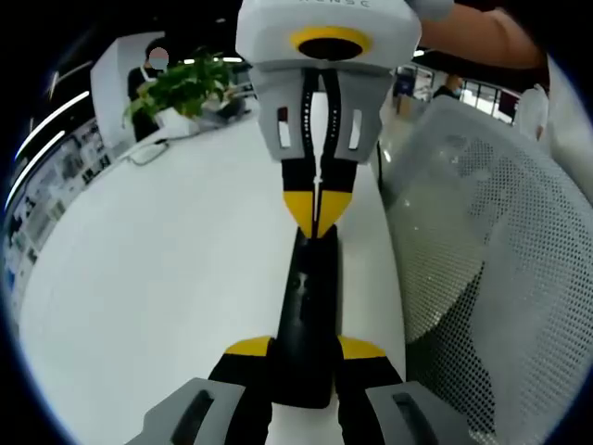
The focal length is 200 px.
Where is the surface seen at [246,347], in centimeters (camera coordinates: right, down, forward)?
(-3.0, 5.5, 8.6)

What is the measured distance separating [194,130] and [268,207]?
1.800 feet

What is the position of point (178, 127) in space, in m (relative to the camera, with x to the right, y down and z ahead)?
(-0.448, -0.391, 0.497)

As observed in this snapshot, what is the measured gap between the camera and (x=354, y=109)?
0.10 m

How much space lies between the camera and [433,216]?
0.541 ft

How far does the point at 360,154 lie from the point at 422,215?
112 millimetres

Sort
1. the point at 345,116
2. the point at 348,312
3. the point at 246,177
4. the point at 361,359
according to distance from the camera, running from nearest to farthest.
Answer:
the point at 361,359 < the point at 345,116 < the point at 348,312 < the point at 246,177

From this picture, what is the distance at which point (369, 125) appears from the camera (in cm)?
10.3

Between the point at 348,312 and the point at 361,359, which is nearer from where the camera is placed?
the point at 361,359

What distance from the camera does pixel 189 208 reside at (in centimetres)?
23.5

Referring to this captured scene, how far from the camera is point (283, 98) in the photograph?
0.301ft

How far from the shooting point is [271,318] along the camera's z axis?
5.45 inches

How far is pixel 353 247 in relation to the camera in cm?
18.1

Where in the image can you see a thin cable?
[148, 153]

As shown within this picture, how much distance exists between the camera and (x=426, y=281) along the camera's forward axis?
147mm

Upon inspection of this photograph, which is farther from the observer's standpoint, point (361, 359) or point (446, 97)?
point (446, 97)

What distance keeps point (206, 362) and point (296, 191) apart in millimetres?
142

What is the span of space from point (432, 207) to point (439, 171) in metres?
0.04

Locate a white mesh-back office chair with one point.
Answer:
(491,251)

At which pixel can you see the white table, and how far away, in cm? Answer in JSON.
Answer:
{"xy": [167, 269], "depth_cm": 16.7}

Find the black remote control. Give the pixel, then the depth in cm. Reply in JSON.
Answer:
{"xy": [311, 306], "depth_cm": 12.8}

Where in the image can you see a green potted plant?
[185,88]
